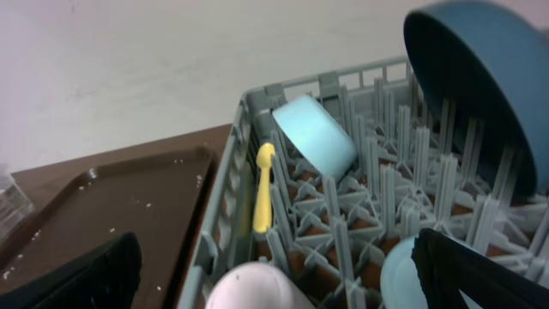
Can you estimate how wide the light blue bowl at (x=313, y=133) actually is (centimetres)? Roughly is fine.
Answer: about 5 cm
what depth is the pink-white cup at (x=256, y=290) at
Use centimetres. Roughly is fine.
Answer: about 17 cm
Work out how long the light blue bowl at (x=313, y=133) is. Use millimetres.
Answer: about 107 mm
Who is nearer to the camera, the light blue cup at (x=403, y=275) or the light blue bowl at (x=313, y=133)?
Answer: the light blue cup
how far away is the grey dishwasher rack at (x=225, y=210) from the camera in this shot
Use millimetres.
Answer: about 268 mm
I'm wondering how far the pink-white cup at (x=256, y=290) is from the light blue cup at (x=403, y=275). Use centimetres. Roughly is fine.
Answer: about 8 cm
